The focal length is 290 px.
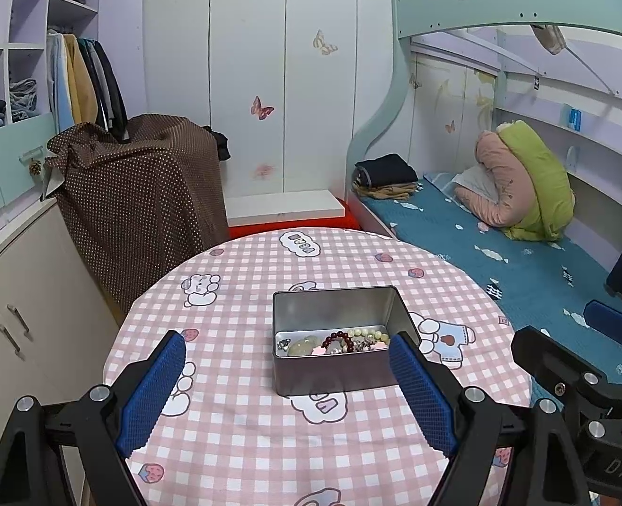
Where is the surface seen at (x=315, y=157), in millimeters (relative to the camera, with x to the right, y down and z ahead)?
(31, -548, 1606)

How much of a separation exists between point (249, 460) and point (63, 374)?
816mm

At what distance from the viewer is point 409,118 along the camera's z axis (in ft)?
5.19

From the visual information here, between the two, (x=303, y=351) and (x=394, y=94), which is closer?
(x=303, y=351)

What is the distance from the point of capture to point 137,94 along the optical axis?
44.06 inches

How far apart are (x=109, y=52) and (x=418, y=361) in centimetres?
168.2

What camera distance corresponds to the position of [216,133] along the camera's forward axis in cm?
126.1

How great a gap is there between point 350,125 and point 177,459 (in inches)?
65.75

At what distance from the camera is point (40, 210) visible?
58.8cm

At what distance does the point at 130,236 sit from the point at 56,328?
1.306 ft

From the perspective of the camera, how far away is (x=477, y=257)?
1.05 meters

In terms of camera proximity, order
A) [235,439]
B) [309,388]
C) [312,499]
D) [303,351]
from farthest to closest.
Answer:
1. [303,351]
2. [309,388]
3. [235,439]
4. [312,499]

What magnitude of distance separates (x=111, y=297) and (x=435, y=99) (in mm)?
2052

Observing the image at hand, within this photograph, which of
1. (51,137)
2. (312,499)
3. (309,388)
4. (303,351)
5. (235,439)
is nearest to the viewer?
(312,499)

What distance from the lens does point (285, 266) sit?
1.586ft

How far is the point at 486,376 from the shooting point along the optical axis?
288 mm

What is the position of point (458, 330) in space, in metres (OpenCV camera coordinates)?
(0.207, 0.106, 0.358)

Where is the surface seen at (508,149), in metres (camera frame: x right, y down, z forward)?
(1.045, -0.537, 1.198)

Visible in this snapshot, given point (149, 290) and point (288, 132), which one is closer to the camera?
point (149, 290)

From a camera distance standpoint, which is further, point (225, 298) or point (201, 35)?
point (201, 35)

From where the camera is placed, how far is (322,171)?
1661 mm

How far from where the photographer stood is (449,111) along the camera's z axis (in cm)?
159.3

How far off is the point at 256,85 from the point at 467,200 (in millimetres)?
1290
